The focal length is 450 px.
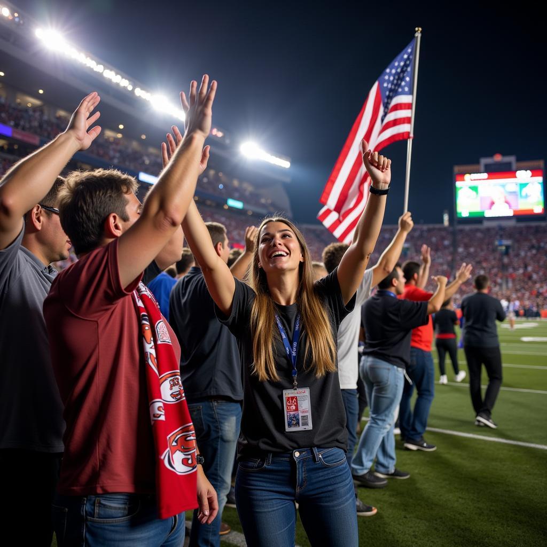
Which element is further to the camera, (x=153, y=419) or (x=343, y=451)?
(x=343, y=451)

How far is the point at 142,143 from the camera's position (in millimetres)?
45781

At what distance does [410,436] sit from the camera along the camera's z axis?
6.43 m

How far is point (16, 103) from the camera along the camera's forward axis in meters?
33.0

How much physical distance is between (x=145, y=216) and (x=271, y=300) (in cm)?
114

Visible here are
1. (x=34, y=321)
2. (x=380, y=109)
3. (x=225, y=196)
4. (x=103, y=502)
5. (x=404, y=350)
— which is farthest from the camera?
(x=225, y=196)

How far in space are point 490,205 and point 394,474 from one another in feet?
115

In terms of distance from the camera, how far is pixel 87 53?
3591 centimetres

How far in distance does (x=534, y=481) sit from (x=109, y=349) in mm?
5221

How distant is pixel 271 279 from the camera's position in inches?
101

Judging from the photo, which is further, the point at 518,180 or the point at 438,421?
the point at 518,180

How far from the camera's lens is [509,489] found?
15.7 feet

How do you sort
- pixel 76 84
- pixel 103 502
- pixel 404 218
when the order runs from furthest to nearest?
pixel 76 84 > pixel 404 218 > pixel 103 502

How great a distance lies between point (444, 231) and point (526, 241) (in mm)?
10356

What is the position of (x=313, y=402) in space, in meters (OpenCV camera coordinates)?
(0.20, 0.64, 2.23)

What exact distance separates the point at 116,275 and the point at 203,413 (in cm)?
212

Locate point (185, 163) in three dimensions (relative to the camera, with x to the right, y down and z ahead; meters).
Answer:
(-0.30, -0.38, 1.54)

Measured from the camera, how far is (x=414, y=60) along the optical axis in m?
5.87

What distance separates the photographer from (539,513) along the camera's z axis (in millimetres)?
4223

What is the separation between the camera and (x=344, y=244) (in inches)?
190

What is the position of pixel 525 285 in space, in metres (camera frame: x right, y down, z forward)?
(27.34, 1.30, 49.09)

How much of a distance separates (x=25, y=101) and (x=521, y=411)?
3856 cm

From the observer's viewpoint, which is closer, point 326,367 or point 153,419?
point 153,419
